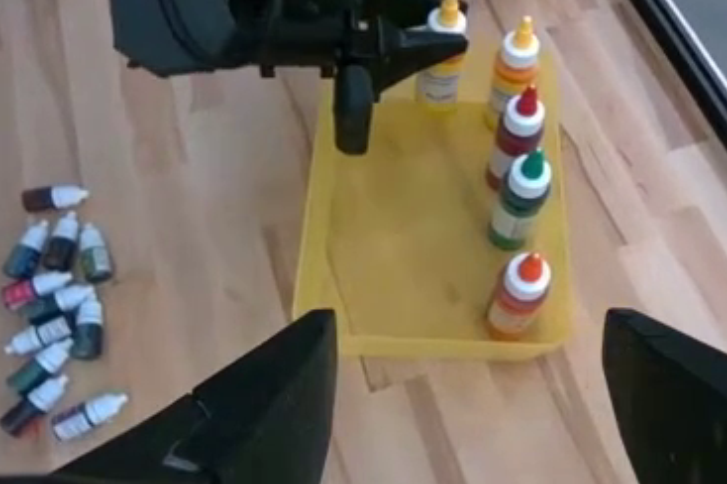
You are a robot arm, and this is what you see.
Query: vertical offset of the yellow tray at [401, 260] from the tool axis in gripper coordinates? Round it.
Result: 6 inches down
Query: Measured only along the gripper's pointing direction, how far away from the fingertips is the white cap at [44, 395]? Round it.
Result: 11 inches
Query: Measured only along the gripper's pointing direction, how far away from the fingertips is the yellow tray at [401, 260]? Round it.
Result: 15 inches
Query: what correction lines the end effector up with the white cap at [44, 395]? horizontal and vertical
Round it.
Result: 11 inches to the left, 8 inches down
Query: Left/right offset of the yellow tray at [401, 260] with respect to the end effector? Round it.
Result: 1 inch to the left
